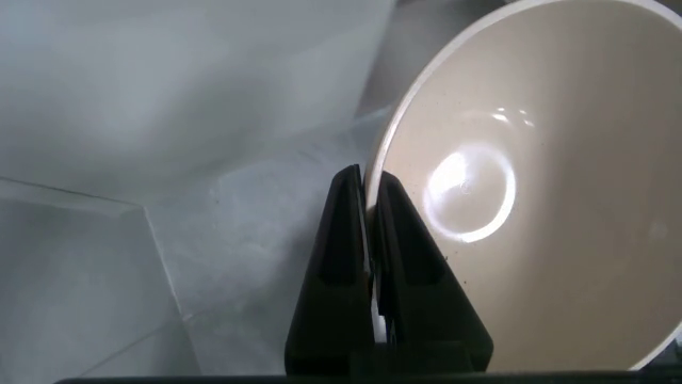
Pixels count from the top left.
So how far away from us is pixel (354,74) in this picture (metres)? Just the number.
0.380

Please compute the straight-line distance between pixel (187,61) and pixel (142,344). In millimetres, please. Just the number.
464

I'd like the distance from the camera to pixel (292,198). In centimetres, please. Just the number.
71.1

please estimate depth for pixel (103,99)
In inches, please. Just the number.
9.6

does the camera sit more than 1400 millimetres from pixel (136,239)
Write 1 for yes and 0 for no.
0

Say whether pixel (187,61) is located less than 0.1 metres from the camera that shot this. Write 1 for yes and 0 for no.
0

